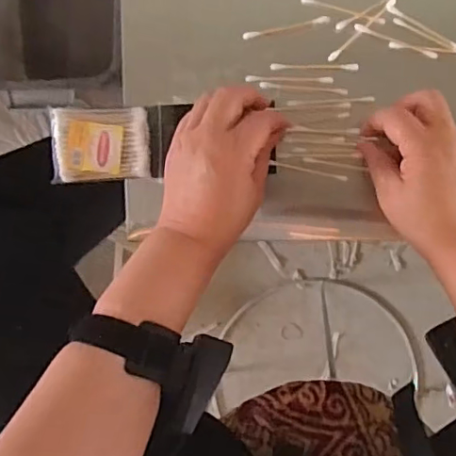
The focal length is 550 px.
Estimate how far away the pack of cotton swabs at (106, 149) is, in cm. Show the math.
Endpoints: (51, 144), (149, 144)
Physical size ≈ 8.1 cm
Apparent size = 149 − 51 = 98 px
Depth = focal length × physical size ÷ apparent size = 550 × 8.1 ÷ 98 = 45.5 cm
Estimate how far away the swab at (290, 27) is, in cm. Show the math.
Endpoints: (241, 38), (329, 19)
Physical size ≈ 7.5 cm
Apparent size = √((329 − 241)² + (38 − 19)²) = 90 px
Depth = focal length × physical size ÷ apparent size = 550 × 7.5 ÷ 90 = 45.8 cm
